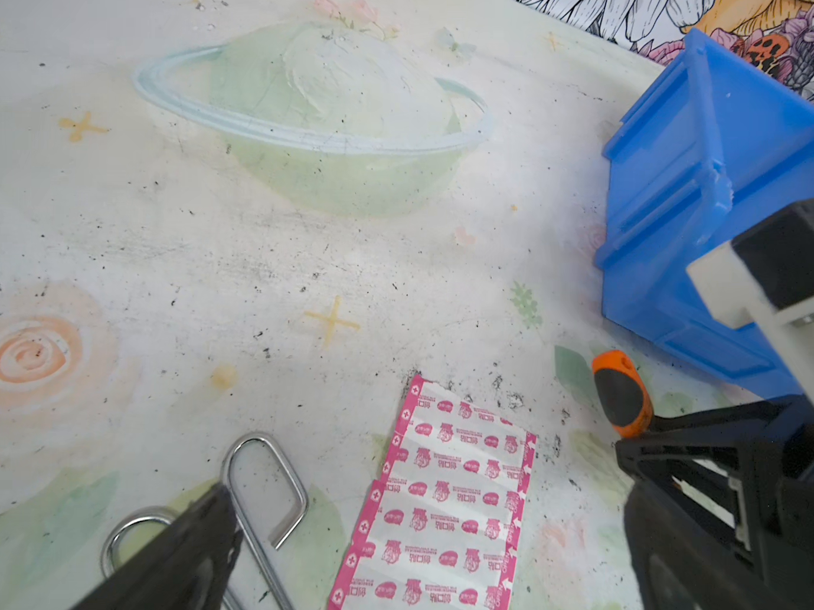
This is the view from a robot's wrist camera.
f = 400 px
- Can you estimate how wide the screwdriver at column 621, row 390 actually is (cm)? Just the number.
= 2.6
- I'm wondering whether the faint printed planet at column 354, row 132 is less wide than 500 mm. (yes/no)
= yes
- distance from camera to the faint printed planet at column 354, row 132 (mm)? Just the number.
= 319
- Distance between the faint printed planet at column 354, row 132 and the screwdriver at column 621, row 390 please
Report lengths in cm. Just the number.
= 25.9
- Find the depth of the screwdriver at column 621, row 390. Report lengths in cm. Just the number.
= 22.9
